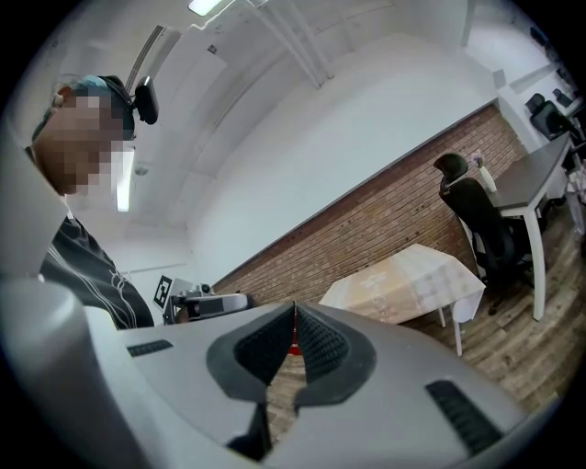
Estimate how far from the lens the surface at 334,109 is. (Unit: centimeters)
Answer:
about 118.5 centimeters
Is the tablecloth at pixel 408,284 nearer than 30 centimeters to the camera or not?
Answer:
no
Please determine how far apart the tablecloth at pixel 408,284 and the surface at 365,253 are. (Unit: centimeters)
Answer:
about 78.6 centimeters
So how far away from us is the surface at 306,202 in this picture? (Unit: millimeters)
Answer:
about 1405 millimeters
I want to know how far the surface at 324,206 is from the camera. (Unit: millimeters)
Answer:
about 1311 millimeters
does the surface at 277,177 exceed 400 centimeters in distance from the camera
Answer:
no
